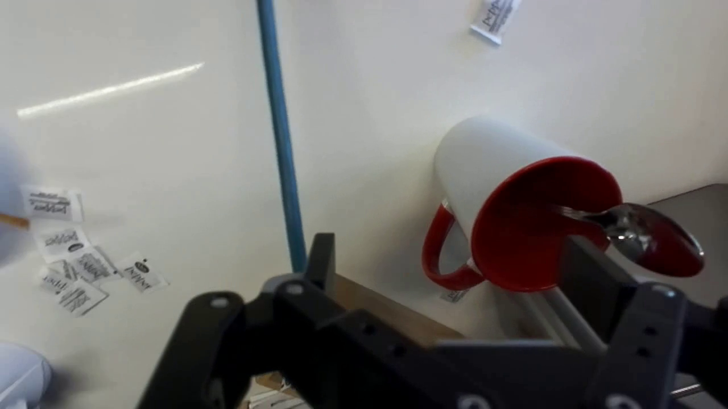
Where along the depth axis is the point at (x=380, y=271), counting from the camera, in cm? about 37.9 centimetres
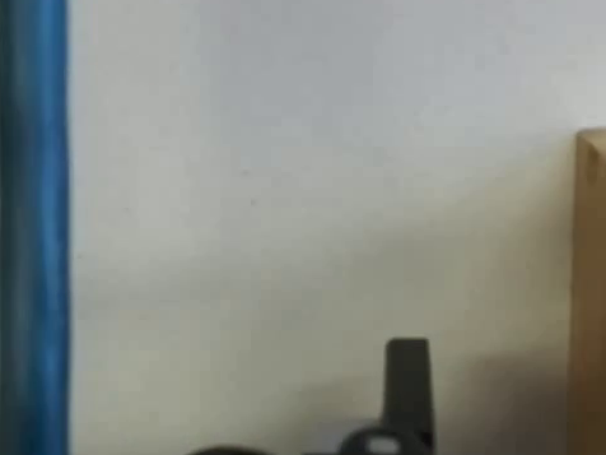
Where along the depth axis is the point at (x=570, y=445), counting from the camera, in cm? about 21.2 centimetres
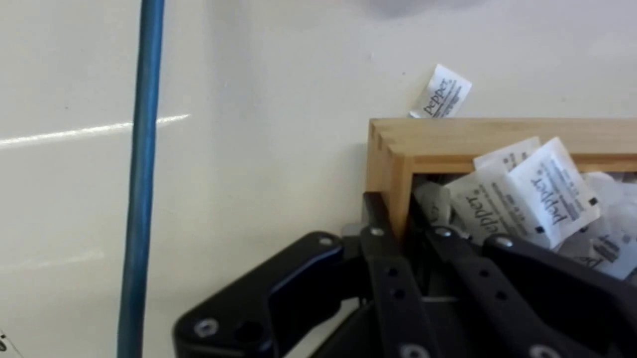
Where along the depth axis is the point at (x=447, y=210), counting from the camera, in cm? about 14.3 centimetres
